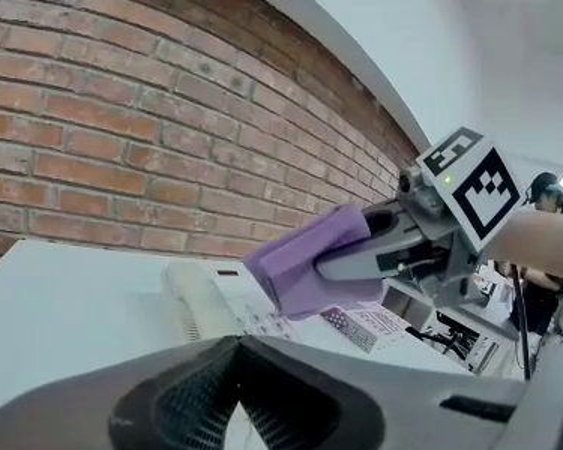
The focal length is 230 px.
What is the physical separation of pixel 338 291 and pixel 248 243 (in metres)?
0.438

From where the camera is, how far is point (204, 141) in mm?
484

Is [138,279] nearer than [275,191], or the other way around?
[138,279]

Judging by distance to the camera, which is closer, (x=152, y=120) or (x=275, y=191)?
(x=152, y=120)

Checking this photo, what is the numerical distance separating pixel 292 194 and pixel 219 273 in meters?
0.425

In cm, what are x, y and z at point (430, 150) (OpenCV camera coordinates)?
(15.2, -7.3, 21.3)

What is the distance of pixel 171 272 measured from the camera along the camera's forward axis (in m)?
0.260

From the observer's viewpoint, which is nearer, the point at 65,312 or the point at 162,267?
the point at 65,312

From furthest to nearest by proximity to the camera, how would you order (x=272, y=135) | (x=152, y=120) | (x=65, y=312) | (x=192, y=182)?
(x=272, y=135) → (x=192, y=182) → (x=152, y=120) → (x=65, y=312)

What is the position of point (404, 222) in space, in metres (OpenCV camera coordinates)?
(0.113, -0.002, 0.204)

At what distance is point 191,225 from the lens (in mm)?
518

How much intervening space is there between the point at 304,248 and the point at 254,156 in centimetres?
42.8

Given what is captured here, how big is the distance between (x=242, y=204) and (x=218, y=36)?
16.77 inches

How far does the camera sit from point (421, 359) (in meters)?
0.420

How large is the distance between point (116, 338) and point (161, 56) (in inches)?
20.64

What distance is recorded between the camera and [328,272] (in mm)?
222

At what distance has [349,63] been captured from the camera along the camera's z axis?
643mm

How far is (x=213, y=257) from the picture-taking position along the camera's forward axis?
585mm

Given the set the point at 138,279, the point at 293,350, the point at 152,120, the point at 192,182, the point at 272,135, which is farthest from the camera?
the point at 272,135

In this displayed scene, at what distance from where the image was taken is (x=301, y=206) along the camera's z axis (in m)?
0.745

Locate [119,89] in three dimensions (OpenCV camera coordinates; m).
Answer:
(-0.306, -0.275, 0.333)

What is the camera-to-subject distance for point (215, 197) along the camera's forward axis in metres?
0.541

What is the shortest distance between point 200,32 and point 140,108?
0.755 ft
